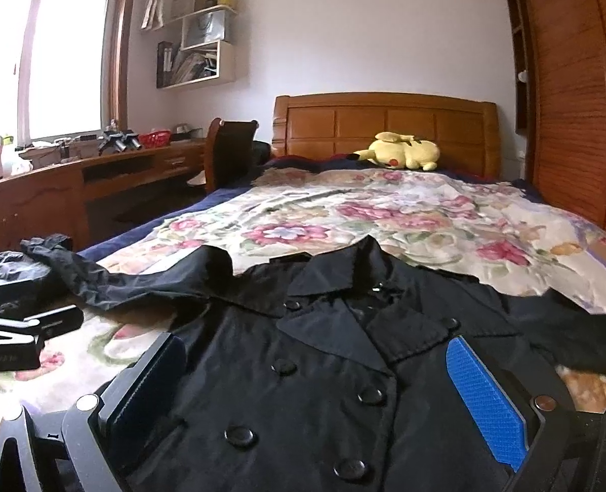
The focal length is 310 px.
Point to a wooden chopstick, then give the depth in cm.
not in the image
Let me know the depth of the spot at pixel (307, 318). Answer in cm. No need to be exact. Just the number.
37
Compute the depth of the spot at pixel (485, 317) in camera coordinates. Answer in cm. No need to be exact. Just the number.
33
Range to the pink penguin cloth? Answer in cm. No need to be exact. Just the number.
not in frame
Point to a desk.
(65, 186)
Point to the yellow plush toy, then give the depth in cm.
(400, 151), 158 centimeters
